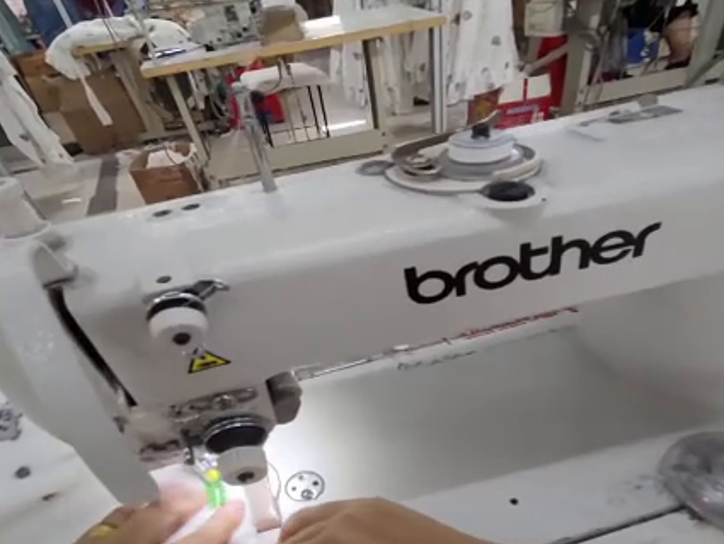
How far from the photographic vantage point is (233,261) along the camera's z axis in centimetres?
16.0

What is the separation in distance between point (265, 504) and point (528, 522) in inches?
5.51

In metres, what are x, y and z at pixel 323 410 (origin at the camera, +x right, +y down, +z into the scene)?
(-0.027, 0.122, 0.344)

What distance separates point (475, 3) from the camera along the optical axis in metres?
2.24

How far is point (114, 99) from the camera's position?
3235mm

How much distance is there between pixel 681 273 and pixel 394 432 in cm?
20.0

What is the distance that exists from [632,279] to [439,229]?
83 millimetres

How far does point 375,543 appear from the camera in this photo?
19.9 centimetres

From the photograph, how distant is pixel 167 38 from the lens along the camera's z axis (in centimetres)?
269.6

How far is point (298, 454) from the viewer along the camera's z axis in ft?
1.04

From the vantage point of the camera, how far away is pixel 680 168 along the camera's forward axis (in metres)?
0.19

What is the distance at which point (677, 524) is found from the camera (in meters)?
0.27

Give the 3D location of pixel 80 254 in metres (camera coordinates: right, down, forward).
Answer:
(-0.092, -0.007, 0.166)

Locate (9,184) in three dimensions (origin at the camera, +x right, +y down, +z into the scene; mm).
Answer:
(-110, -36, 157)

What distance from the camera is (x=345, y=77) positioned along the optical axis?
2805mm
